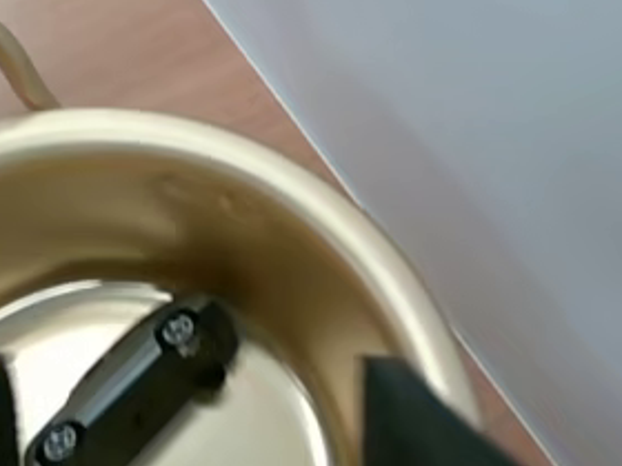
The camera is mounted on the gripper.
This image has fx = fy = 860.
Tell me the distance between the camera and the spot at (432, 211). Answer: The range from the camera to the spot at (432, 211) is 23.4 centimeters.
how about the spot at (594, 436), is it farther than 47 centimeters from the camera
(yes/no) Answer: No.
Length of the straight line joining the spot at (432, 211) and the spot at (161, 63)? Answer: The spot at (432, 211) and the spot at (161, 63) sit about 11.8 centimeters from each other.
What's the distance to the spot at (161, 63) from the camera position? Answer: Seen from the camera, the spot at (161, 63) lies at a depth of 29.6 centimeters.
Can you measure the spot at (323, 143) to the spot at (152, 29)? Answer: The spot at (323, 143) and the spot at (152, 29) are 7.9 centimeters apart.
